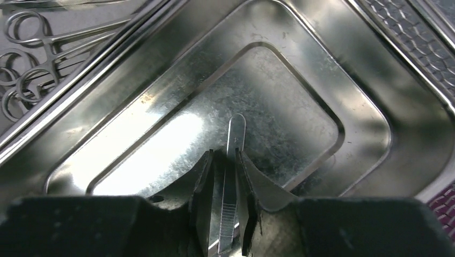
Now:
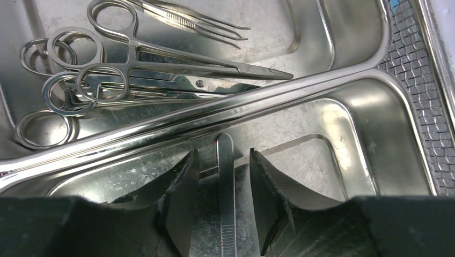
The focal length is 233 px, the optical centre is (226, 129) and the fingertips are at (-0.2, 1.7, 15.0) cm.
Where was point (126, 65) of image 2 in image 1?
[48, 62]
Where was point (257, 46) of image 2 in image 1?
out of view
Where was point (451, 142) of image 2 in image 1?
out of view
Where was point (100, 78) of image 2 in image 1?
[35, 82]
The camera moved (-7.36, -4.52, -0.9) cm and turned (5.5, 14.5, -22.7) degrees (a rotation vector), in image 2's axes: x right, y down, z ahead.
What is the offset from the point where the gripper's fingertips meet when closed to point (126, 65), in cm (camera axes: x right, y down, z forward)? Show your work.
Same point in image 1: (48, 62)
Lens distortion: small
With the camera's turn undone = (48, 62) rotated by (-5.5, -14.5, 22.7) degrees = (-8, -17)
Disparity in x = -8 - 126 = -134 px
Pixels from centre = -8 - 226 = -234 px
Depth = (focal length * move right - pixels from centre * move ahead) / disparity = (233 * (-7.36) - (-234) * (-0.9)) / (-134) = (-1714.88 - 210.6) / (-134) = -1925.48 / (-134) = 14.4 cm
Right of the camera = (x - centre x) * depth / focal length = (126 - 226) * 14.4 / 233 = -6.2 cm
Down from the camera = (y - centre y) * depth / focal length = (65 - 129) * 14.4 / 233 = -4.0 cm
From the fingertips = (right, down, depth) - fingertips = (-6.2, -4.0, 14.4) - (-0.2, 1.7, 15.0) = (-6.0, -5.7, -0.6) cm
Would closing now pinch that exact spot? no
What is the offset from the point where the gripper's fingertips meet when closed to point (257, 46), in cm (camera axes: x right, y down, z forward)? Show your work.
Same point in image 1: out of view, so can't triangulate
Depth: about 17.2 cm
Right of the camera = (x - centre x) * depth / focal length = (257 - 226) * 17.2 / 233 = 2.3 cm
Down from the camera = (y - centre y) * depth / focal length = (46 - 129) * 17.2 / 233 = -6.1 cm
From the fingertips = (right, down, depth) - fingertips = (2.3, -6.1, 17.2) - (-0.2, 1.7, 15.0) = (2.5, -7.8, 2.2) cm
Would closing now pinch that exact spot? no
